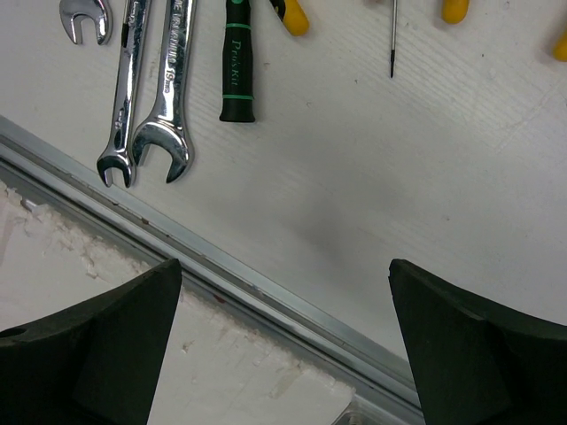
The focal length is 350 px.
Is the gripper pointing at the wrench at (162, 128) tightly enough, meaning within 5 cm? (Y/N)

N

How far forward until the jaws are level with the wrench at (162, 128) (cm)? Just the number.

9.5

